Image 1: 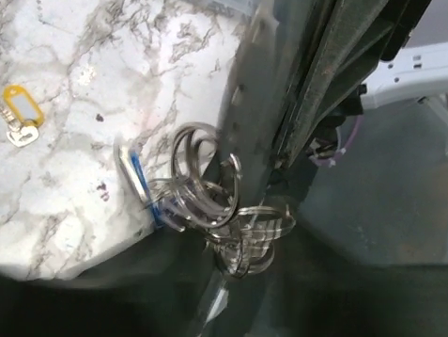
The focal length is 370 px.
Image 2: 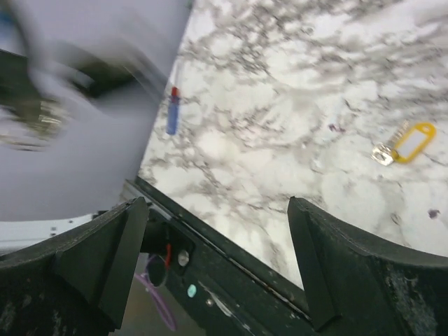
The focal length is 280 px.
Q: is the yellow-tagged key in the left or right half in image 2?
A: Right.
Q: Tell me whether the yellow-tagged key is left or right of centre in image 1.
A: Left.
